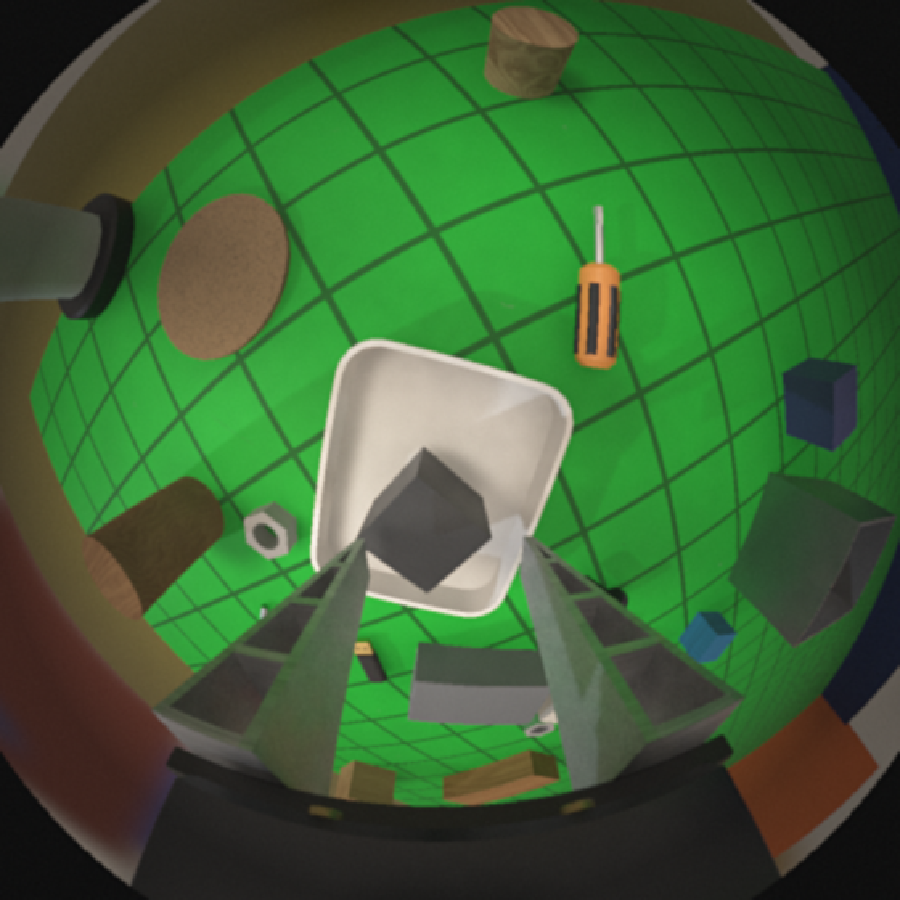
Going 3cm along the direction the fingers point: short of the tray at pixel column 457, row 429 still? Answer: yes
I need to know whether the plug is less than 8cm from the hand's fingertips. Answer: no
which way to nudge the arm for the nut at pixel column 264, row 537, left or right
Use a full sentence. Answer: In the photo, the nut at pixel column 264, row 537 is found to the left of the gripper.
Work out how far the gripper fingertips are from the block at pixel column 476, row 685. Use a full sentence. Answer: Distance from the claw tips to the block at pixel column 476, row 685 is estimated at 11.2cm.
